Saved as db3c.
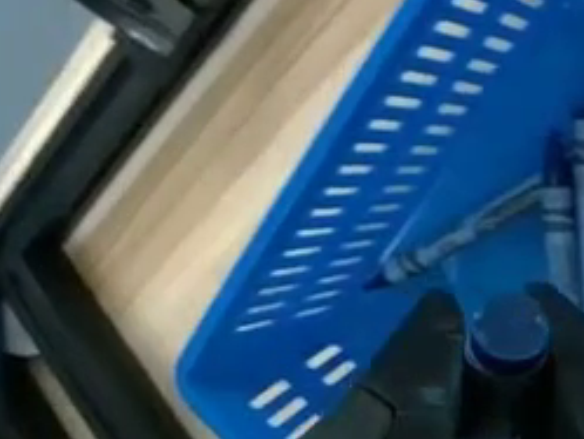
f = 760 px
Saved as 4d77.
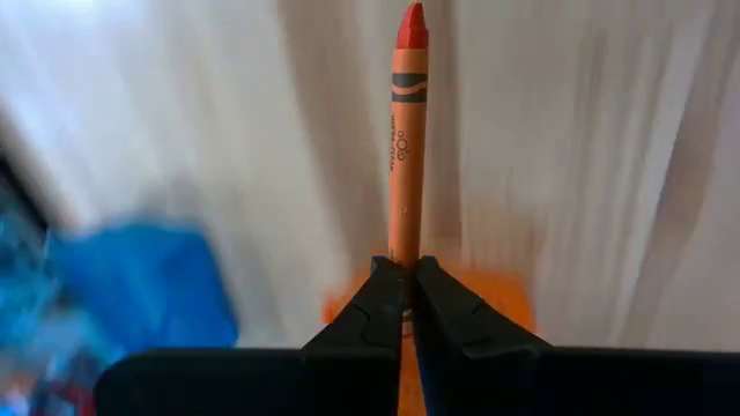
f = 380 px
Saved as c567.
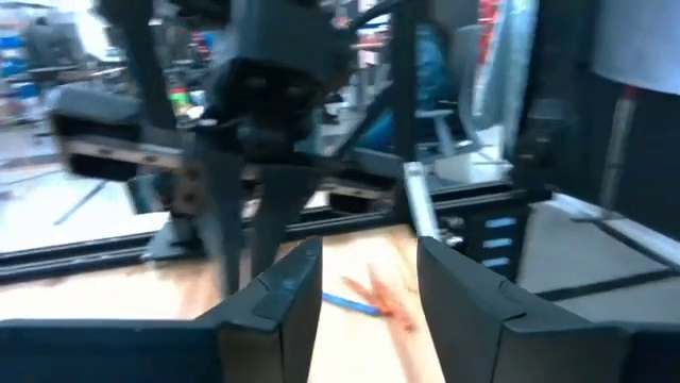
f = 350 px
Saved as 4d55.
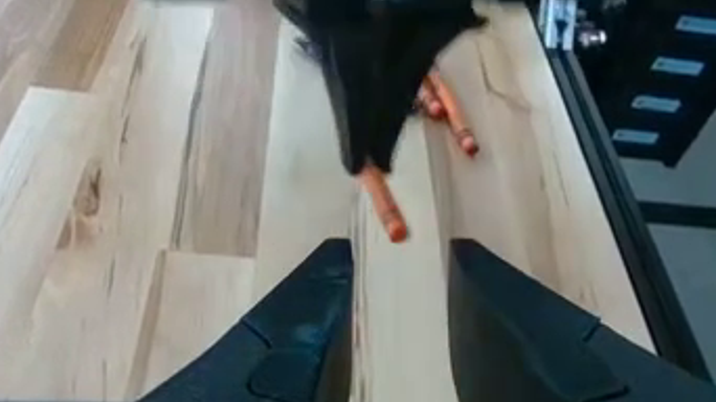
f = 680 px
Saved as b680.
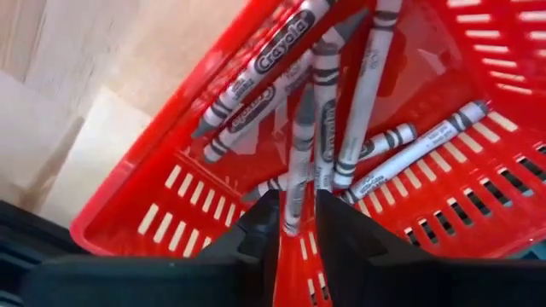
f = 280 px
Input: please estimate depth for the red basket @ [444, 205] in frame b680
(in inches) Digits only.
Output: 4.5
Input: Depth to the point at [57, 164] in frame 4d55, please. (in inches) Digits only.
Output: 13.0
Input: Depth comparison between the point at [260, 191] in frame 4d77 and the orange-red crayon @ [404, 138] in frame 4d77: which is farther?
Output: point at [260, 191] in frame 4d77
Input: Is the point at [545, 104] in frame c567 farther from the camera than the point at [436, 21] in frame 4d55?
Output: Yes.
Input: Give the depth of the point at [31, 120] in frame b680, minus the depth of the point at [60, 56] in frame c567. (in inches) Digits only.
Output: -161.2
